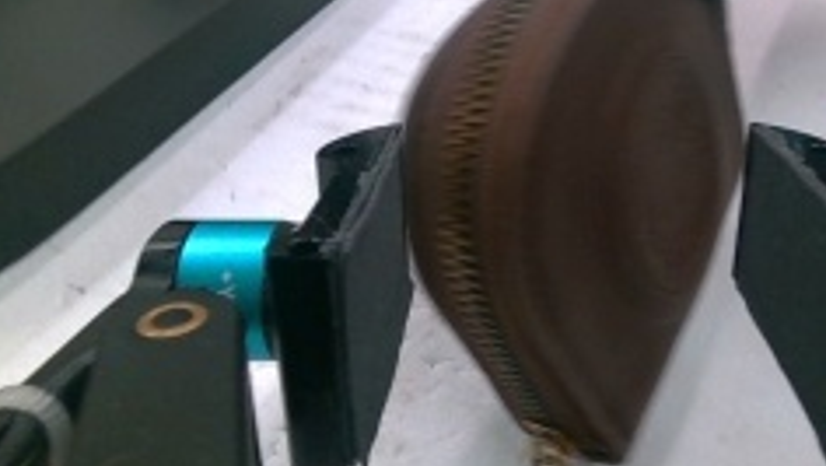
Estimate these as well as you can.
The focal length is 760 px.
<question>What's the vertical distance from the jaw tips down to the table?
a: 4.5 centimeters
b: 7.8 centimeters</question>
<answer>b</answer>
